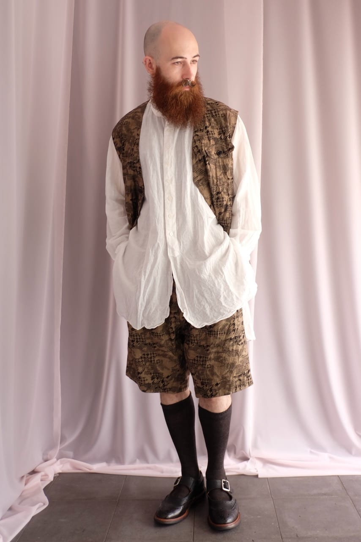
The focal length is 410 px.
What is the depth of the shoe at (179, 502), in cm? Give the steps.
Edges: (200, 472), (164, 525)
Physical span across the line of sight ~ 24.8 cm
Apparent span = sqrt((200 - 164)**2 + (525 - 472)**2) = 64 px
Depth = focal length * physical span / apparent span = 410 * 24.8 / 64 = 158.9 cm
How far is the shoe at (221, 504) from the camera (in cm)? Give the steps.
Edges: (218, 479), (225, 530)
Physical span across the line of sight ~ 19.8 cm
Apparent span = sqrt((225 - 218)**2 + (530 - 479)**2) = 51 px
Depth = focal length * physical span / apparent span = 410 * 19.8 / 51 = 159.2 cm
